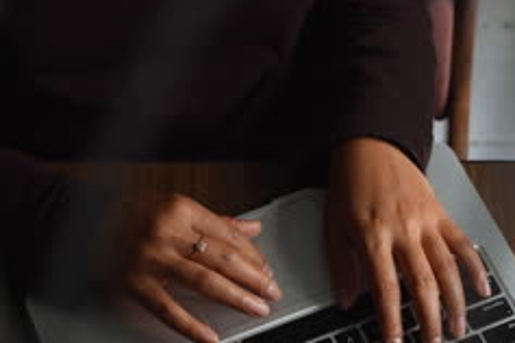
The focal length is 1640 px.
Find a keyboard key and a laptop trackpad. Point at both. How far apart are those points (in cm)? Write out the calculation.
Keyboard key: at (298, 333), depth ≈ 108.7 cm
Laptop trackpad: at (285, 261), depth ≈ 112.0 cm
Difference in the image plane ≈ 4.7 cm
Depth difference = 112.0 − 108.7 = 3.3 cm
Distance = √(difference in the image plane² + depth difference²) = √(4.7² + 3.3²) = 5.7 cm
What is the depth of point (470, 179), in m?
1.181
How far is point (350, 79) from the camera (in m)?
1.213
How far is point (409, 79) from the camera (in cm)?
122.3
